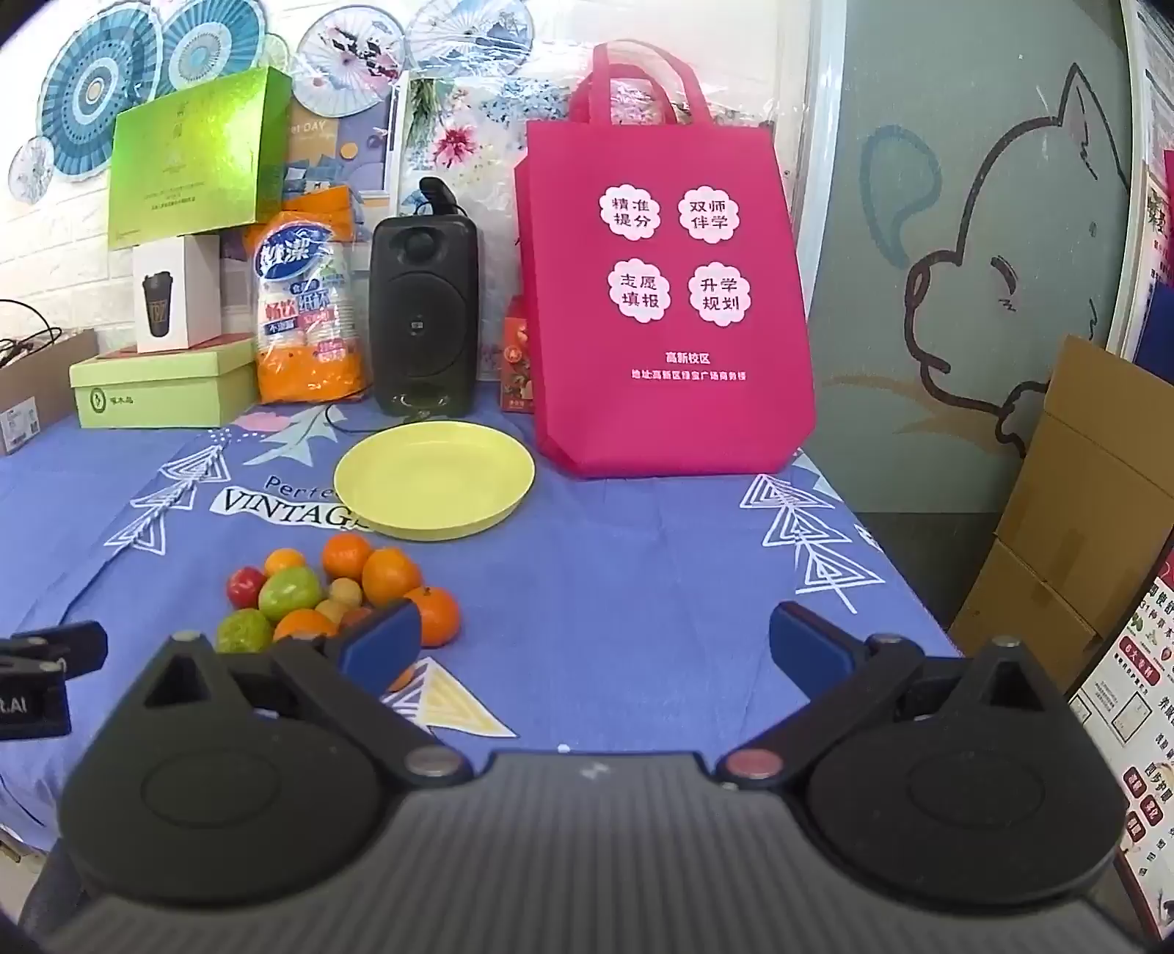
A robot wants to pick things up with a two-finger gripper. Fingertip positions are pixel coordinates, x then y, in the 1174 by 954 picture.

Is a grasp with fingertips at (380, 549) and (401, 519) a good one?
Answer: Yes

